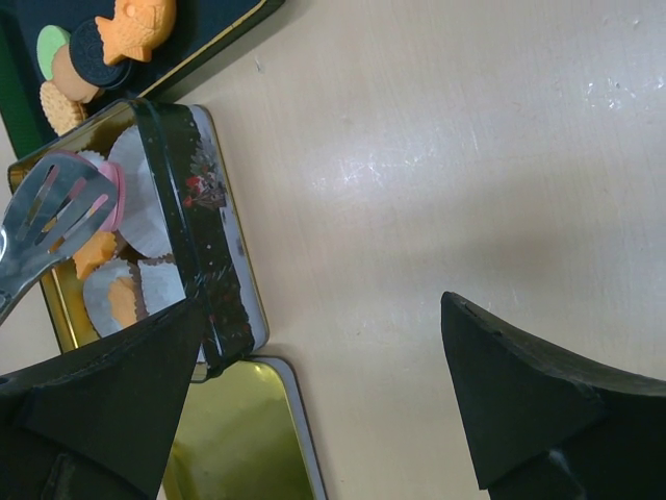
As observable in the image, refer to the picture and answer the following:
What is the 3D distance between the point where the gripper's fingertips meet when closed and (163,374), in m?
0.057

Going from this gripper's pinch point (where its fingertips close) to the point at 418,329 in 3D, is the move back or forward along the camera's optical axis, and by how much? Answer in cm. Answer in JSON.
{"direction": "forward", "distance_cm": 7.6}

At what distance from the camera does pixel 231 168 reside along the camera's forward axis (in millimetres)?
268

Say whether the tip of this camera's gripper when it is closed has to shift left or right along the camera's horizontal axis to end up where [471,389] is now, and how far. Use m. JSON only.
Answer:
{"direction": "right", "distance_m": 0.044}

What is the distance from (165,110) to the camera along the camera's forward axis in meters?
0.238

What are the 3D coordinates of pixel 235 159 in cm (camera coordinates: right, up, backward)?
(-6.4, 6.0, -26.5)

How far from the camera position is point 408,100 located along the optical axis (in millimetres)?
203

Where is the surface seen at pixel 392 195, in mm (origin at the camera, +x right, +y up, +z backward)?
(31, 30, -217)

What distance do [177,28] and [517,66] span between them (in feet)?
0.691

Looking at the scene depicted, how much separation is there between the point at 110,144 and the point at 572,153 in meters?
0.291

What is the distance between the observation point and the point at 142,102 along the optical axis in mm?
227

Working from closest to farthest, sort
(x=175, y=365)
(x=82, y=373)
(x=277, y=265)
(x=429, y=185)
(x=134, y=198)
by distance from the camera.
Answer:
(x=82, y=373), (x=175, y=365), (x=429, y=185), (x=277, y=265), (x=134, y=198)

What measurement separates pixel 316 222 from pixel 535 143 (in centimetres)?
12.2

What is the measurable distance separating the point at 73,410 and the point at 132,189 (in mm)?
260

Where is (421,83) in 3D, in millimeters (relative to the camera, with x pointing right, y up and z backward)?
(42, 82, -198)

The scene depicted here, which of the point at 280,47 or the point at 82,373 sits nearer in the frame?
the point at 82,373

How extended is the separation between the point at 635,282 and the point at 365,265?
0.126 m

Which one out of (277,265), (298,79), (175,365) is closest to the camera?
(175,365)

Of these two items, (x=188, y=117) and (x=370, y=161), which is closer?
(x=370, y=161)

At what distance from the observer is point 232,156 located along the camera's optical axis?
0.265 m

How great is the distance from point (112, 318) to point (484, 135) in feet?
1.036

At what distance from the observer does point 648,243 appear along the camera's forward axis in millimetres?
166

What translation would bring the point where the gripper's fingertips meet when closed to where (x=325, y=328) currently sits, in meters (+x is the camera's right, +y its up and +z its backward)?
(-0.001, -0.028, -0.107)

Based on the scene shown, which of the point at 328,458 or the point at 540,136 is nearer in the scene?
the point at 540,136

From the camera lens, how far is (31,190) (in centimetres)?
22.3

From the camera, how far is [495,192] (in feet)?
0.628

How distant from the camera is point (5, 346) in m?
0.501
